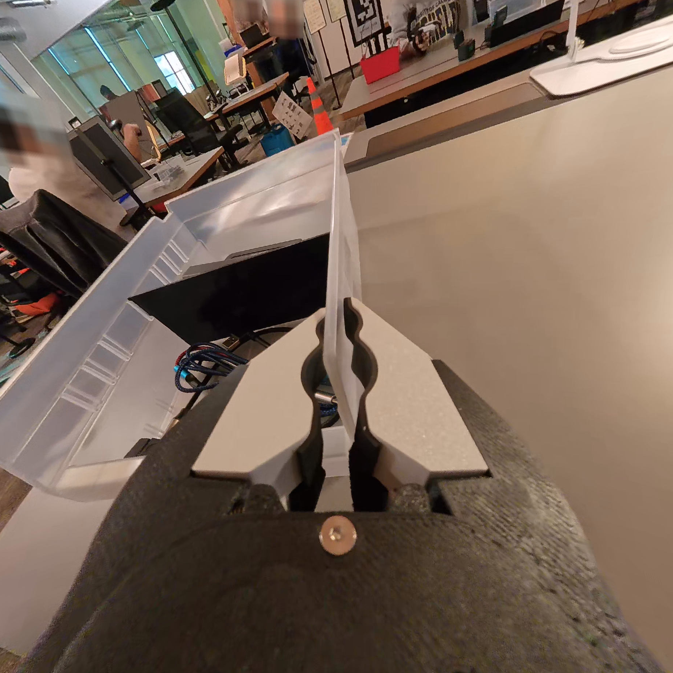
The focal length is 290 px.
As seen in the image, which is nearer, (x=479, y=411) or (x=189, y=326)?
(x=479, y=411)

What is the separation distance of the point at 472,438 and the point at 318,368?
0.055 metres

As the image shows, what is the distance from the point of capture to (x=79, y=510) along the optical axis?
0.753 ft

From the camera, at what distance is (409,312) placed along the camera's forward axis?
24.0 centimetres

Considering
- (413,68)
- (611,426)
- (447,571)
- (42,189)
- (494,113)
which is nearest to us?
(447,571)

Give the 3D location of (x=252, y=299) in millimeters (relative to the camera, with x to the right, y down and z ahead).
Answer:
(-75, -33, 263)

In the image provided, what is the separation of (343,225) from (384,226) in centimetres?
14.6

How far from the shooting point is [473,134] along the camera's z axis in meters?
0.407

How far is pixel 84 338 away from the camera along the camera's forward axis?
0.222m

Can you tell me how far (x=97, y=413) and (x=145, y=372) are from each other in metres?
0.051

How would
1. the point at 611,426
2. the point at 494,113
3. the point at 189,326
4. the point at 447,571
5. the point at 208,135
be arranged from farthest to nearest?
the point at 208,135 > the point at 494,113 > the point at 189,326 > the point at 611,426 > the point at 447,571

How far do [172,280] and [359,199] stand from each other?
25.9 centimetres

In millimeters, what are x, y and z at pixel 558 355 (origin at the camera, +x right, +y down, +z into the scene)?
(134, 11, 177)

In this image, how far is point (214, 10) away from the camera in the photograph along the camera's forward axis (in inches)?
190.62

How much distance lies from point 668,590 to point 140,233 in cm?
41.9

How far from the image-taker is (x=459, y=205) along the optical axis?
31.1cm

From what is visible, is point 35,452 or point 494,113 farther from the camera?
point 494,113

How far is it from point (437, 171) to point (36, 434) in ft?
1.505

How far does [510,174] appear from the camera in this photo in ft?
1.033

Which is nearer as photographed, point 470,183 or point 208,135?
point 470,183

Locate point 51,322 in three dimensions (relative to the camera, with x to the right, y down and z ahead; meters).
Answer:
(-2.832, -0.137, 2.927)

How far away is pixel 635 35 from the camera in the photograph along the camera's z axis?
0.399 meters

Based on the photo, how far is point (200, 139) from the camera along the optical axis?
132.77 inches
